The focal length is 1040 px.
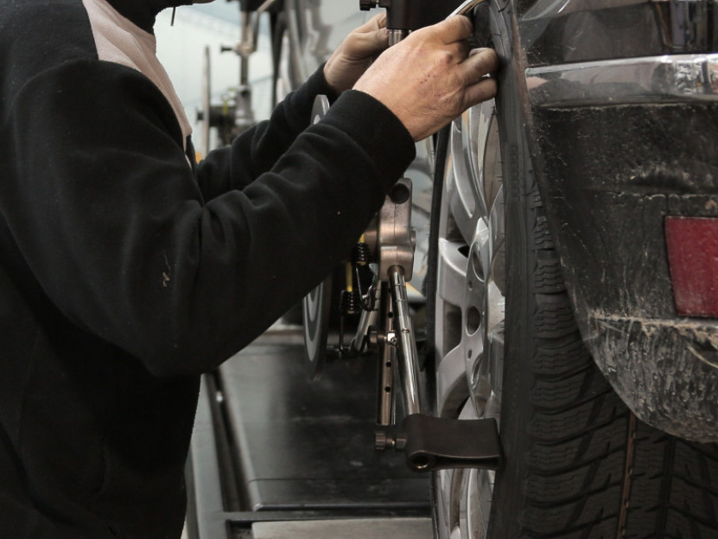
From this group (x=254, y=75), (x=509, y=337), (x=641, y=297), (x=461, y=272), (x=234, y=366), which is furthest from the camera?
(x=254, y=75)

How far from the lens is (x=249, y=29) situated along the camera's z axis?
409 cm

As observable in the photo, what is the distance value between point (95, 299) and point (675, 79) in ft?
1.72

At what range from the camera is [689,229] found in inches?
33.2

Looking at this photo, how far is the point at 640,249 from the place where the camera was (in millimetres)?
870

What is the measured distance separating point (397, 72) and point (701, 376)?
0.41m

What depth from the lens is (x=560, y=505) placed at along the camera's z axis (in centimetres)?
104

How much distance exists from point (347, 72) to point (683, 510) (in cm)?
75

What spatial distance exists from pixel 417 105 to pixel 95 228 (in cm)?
34

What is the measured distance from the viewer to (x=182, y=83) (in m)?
6.51

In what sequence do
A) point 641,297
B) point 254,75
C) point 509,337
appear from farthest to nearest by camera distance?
point 254,75 → point 509,337 → point 641,297

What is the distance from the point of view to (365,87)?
103 centimetres

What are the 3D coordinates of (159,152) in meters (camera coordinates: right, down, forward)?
(-0.18, -0.11, 0.95)

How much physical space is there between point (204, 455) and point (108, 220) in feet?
4.85

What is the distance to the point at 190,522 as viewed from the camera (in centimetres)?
205

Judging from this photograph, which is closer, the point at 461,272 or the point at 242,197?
the point at 242,197

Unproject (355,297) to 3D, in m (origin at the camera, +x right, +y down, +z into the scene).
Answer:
(-0.01, 0.04, 1.46)

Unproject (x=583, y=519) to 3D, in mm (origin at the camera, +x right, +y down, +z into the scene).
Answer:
(225, 250, 1056)

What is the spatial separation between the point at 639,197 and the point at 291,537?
3.73ft

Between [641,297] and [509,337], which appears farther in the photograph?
[509,337]

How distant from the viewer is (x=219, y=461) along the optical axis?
2.28 meters

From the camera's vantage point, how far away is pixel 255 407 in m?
2.63
